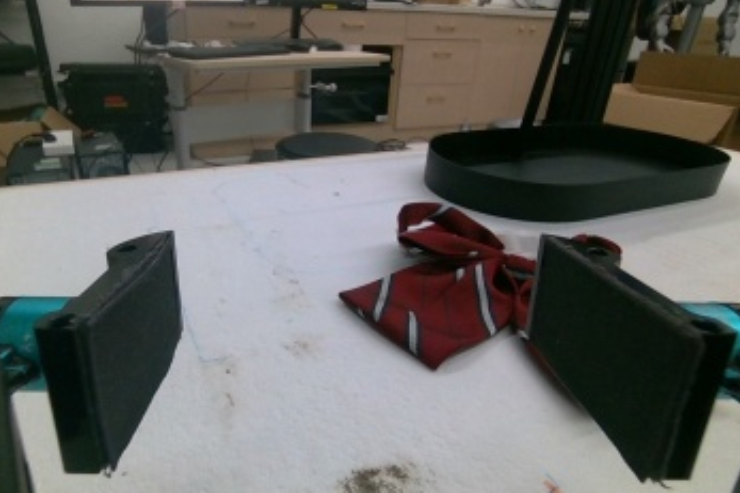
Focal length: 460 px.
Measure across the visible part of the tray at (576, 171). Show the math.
Actual size ≈ 25.3 cm
Opposite edges: (425, 172), (721, 172)
Apparent size = 721 − 425 = 296 px
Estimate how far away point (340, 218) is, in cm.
34.1
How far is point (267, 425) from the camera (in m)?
0.169
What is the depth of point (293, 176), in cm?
42.5
